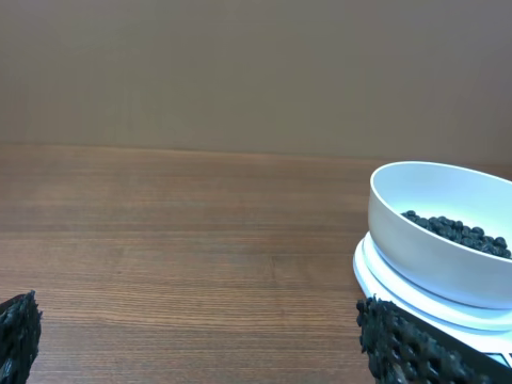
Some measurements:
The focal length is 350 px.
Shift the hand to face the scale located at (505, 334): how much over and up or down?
9.4 inches right, then 5.9 inches down

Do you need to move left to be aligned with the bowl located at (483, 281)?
no

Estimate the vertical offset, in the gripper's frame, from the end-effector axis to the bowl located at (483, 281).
3.6 inches down

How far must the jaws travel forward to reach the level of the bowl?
around 4.8 inches

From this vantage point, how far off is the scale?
around 10.8 inches

